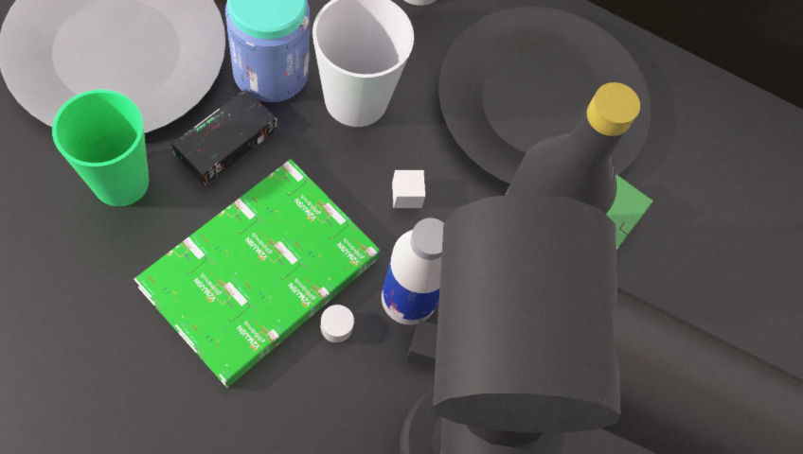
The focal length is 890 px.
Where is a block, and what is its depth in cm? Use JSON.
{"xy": [424, 344], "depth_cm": 77.6}
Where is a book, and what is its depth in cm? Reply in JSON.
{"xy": [258, 271], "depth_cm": 79.4}
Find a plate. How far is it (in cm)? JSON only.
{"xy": [112, 53], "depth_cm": 88.6}
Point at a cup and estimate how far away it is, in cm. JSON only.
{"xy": [363, 51], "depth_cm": 87.9}
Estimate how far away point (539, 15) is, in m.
0.945
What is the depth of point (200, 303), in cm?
77.7
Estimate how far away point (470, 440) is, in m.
0.577
